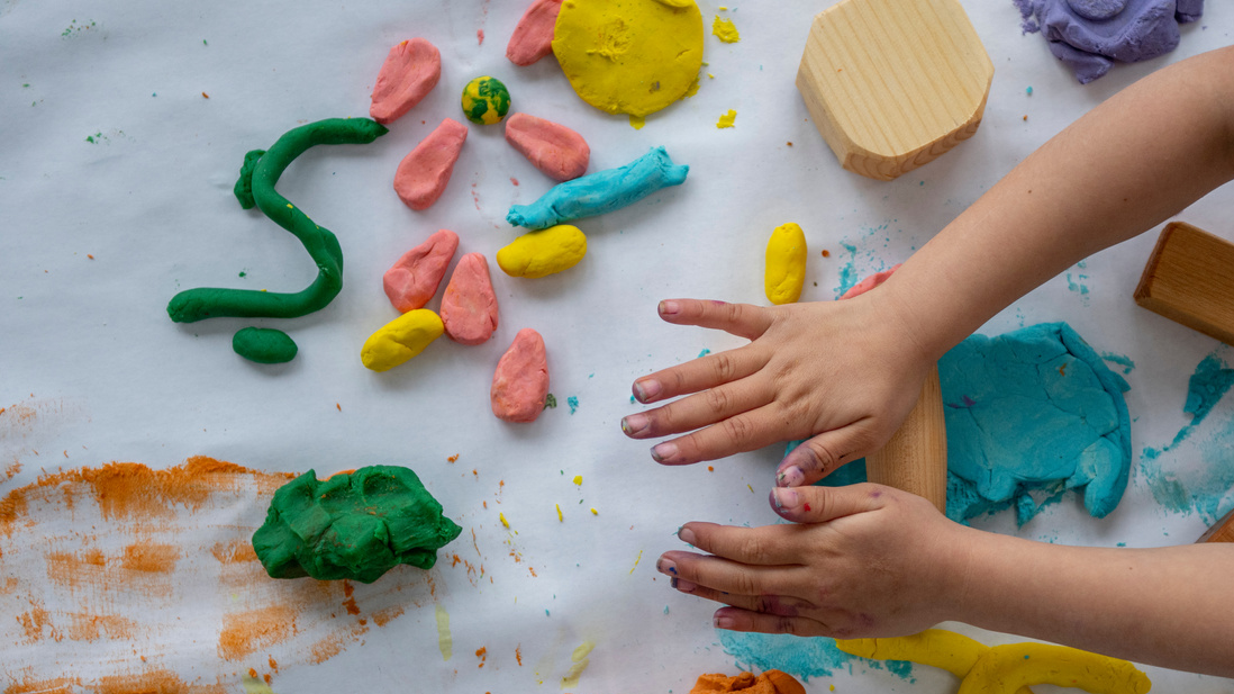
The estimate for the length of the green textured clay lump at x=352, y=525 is 7.4 centimetres.
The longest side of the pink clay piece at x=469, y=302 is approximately 3.5 centimetres.
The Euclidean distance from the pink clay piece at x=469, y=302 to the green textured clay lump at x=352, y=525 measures 9.5 centimetres.
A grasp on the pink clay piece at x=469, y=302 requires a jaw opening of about 2.1 centimetres.
